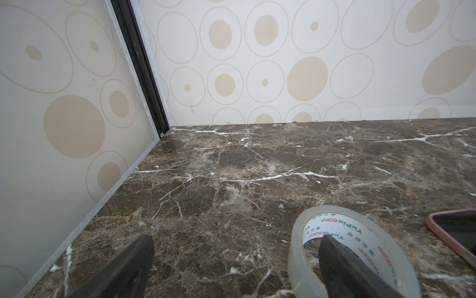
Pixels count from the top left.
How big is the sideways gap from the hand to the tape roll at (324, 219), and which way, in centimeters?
Right: 9.9 cm.
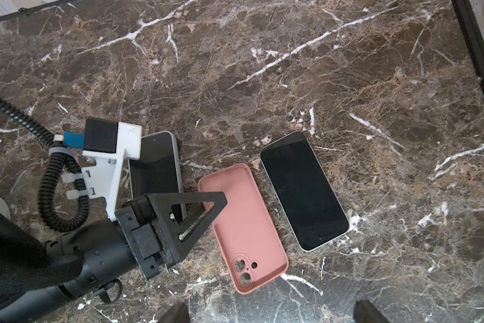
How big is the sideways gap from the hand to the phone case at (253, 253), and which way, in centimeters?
Left: 2.6 cm.
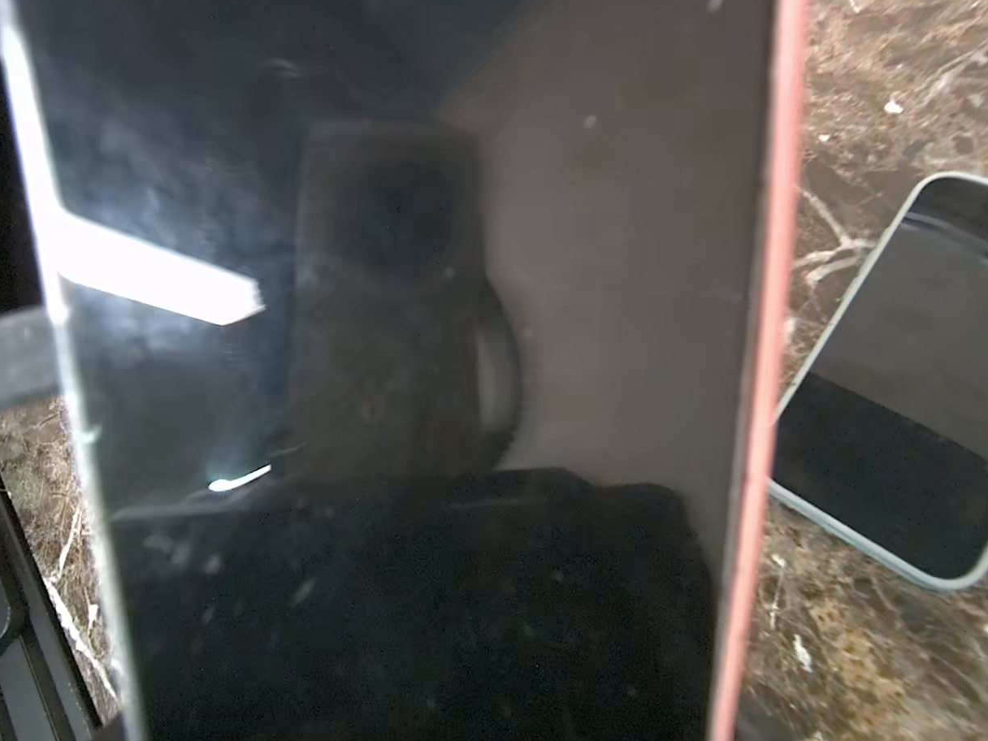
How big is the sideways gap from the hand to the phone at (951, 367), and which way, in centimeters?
Right: 18.9 cm.
